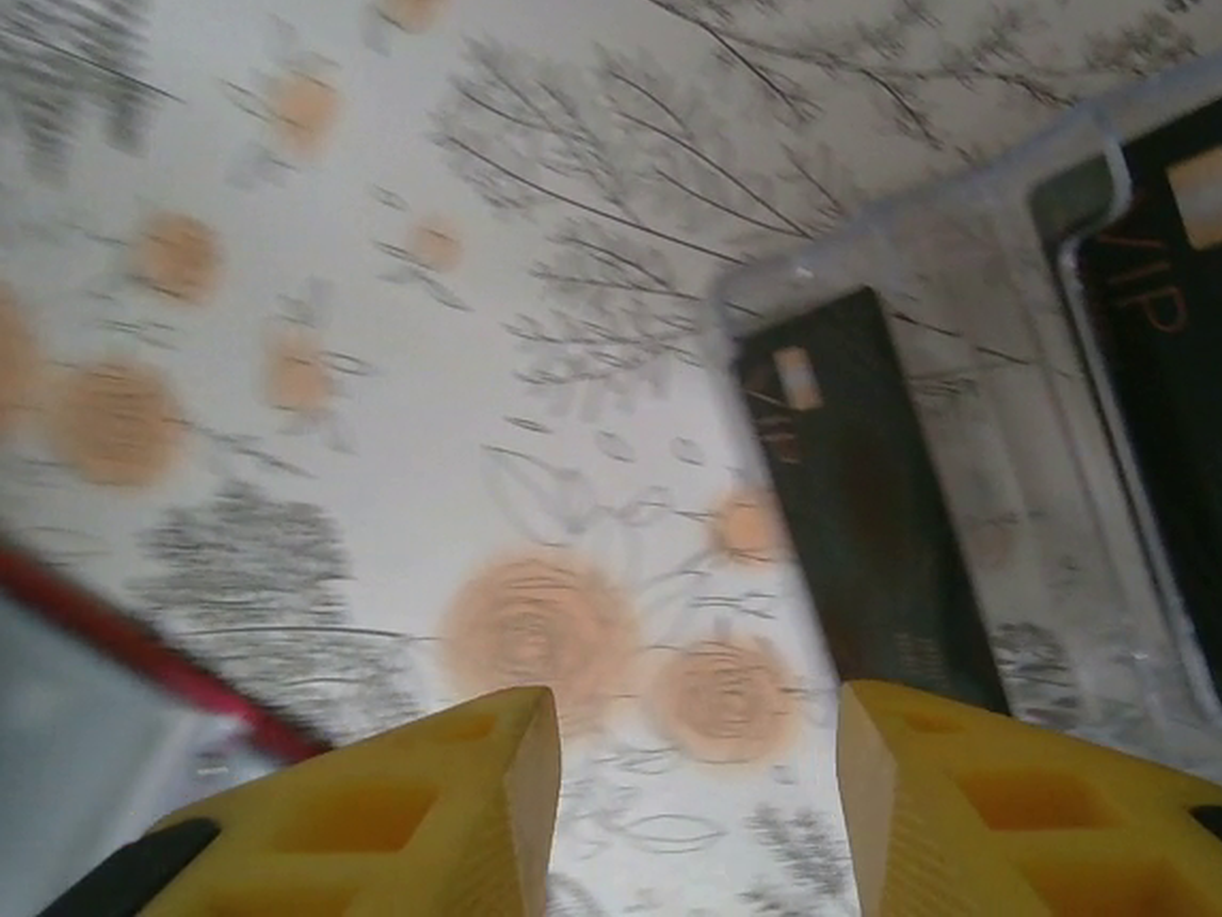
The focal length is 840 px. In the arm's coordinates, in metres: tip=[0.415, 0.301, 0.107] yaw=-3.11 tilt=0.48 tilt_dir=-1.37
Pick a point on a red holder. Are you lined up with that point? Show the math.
Red holder: at (126, 630)
Going straight down, the gripper lands at: (727, 585)
Error right in the image ≈ -0.134 m
Error up in the image ≈ -0.010 m
Image right, in the arm's axes = (cos(yaw), sin(yaw)) = (cos(-3.11), sin(-3.11)) = (-1.000, -0.032)
Image up, in the arm's axes = (-sin(yaw), cos(yaw)) = (0.032, -1.000)
Move = error right · image right + error up · image up = -0.134 · (-1.000, -0.032) + (-0.010) · (0.032, -1.000) = (0.134, 0.014) m
Goal = tip + move = (0.415, 0.301) + (0.134, 0.014) = (0.549, 0.315) m
Distance to move = √(0.134² + 0.014²) = 0.135 m
Lined up (within 0.02 m)? 0.135 ≥ 0.02, so no
